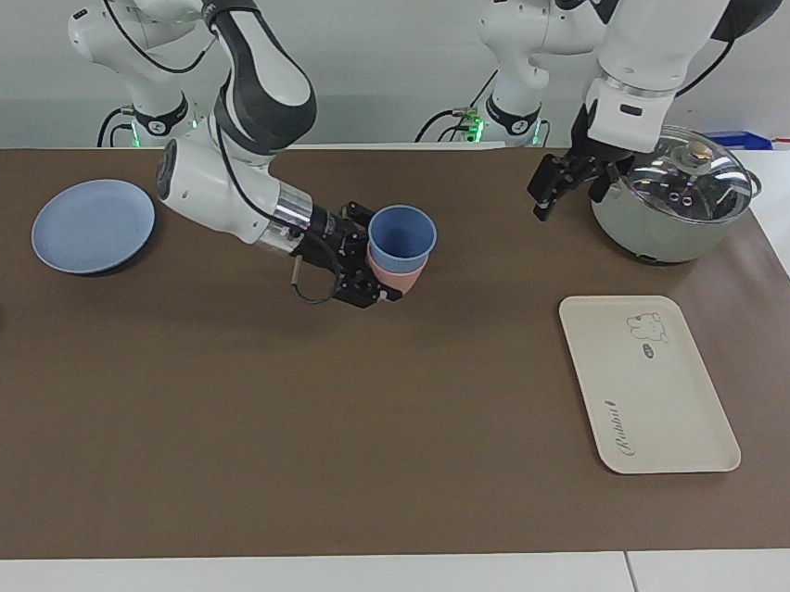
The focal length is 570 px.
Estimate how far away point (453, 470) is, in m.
0.85
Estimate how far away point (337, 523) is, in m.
0.81
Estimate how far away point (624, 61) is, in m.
0.56
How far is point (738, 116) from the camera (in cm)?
204.2
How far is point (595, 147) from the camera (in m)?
0.64
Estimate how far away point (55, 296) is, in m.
1.01
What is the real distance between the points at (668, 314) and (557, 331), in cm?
21.1
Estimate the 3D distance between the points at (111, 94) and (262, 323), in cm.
123.5
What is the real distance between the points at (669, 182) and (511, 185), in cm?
30.1
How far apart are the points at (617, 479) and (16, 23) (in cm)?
186.5
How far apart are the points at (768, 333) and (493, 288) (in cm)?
48.0
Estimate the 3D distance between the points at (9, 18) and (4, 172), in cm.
71.0
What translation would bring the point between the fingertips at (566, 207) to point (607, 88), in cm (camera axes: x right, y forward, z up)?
-2.7, -17.5, 10.5
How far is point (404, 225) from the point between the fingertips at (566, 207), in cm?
21.5
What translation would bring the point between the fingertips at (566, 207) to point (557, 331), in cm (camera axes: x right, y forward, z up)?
7.6, 22.9, -19.4
